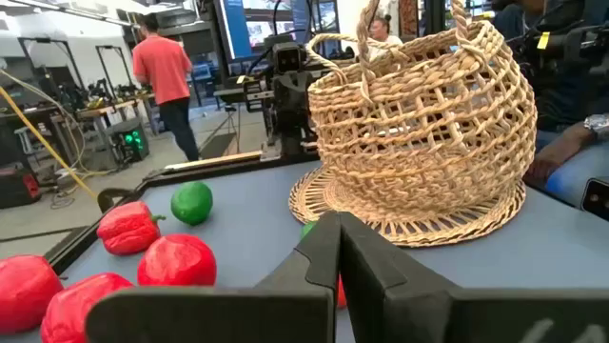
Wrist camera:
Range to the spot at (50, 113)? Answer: Depth: 3858 mm.
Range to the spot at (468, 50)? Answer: Depth: 332 mm.
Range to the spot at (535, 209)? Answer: Depth: 411 mm.
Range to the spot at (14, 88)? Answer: Depth: 3577 mm.
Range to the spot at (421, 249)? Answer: Depth: 370 mm.
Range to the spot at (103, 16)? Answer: Depth: 4880 mm.
